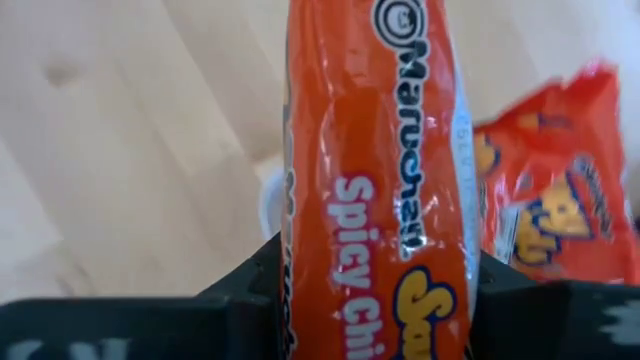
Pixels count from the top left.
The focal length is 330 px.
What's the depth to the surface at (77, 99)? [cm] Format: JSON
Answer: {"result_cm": 23.2}
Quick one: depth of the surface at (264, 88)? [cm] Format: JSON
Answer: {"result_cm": 24.3}
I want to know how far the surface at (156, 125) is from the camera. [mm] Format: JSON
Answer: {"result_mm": 236}
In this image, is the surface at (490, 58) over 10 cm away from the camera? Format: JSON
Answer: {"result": true}
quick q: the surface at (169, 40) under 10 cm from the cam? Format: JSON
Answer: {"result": false}
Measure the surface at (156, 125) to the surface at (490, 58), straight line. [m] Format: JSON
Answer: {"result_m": 0.264}
